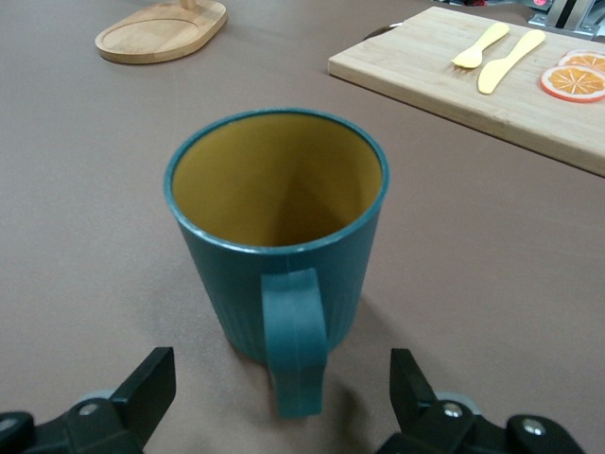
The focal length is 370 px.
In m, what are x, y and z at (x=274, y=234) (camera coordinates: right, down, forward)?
(-0.018, 0.002, 0.211)

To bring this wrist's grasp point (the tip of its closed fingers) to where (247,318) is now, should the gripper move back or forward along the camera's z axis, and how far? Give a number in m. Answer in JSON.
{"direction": "back", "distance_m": 0.024}

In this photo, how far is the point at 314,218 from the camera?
0.653 ft

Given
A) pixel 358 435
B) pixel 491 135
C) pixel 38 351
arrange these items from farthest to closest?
pixel 491 135 → pixel 38 351 → pixel 358 435

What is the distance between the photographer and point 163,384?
5.46 inches

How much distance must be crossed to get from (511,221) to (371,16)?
0.428 metres

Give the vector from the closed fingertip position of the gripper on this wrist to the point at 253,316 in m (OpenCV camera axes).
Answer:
(-0.009, -0.031, -0.028)

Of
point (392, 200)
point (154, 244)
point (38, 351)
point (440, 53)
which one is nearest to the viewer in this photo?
point (38, 351)

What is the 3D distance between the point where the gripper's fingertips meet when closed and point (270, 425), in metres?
0.026

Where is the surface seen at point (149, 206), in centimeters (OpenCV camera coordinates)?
(-11.2, -1.8, 26.3)

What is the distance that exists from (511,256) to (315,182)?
139 millimetres

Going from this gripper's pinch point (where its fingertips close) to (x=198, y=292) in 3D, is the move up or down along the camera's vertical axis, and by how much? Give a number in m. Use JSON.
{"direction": "up", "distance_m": 0.026}

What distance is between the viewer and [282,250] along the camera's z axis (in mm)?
108

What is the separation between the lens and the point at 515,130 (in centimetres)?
30.7

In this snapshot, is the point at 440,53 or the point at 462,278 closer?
the point at 462,278

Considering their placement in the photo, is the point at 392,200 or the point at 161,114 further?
the point at 161,114

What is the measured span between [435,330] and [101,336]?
17.9cm

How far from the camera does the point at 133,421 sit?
0.380 feet

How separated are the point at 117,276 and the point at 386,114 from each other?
0.266 metres

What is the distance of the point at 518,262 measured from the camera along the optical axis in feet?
0.741

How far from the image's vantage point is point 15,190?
0.910 feet

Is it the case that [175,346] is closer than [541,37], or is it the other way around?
[175,346]

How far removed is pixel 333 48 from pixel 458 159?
24.9cm

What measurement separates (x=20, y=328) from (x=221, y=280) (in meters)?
0.149

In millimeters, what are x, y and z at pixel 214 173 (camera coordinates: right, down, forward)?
(-40, -25, 161)

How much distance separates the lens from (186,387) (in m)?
0.176

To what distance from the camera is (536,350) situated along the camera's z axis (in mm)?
187
